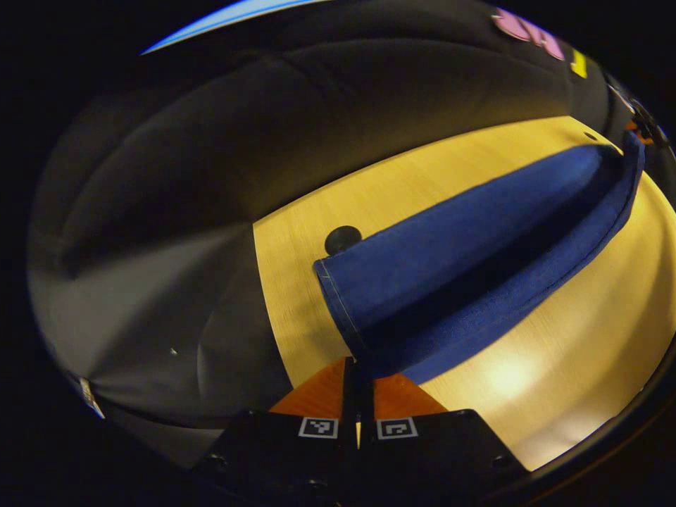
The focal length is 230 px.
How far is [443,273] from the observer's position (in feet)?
0.628

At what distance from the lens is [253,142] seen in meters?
0.191

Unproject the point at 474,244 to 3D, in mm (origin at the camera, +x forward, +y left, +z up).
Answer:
(192, -133, 11)

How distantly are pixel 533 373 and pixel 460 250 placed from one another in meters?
0.160

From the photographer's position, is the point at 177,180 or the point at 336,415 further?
the point at 177,180

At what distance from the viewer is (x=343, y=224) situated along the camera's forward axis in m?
0.261

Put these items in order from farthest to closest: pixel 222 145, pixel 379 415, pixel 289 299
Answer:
1. pixel 289 299
2. pixel 222 145
3. pixel 379 415

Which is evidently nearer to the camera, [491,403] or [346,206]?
[491,403]

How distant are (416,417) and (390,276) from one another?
159mm

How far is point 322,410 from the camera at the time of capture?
0.232 ft

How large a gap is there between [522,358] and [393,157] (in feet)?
1.056

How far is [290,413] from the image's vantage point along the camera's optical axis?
67mm

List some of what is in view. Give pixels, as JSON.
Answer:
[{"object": "round black grommet", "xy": [343, 240]}, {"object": "pale wooden table", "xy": [566, 366]}]

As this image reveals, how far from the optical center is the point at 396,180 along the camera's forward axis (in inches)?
10.50

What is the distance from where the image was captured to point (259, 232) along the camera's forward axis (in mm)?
306

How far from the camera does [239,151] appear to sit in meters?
0.193

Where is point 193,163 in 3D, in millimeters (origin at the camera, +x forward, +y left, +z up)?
(177, 149, 103)

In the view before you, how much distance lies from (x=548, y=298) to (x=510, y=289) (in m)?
0.049
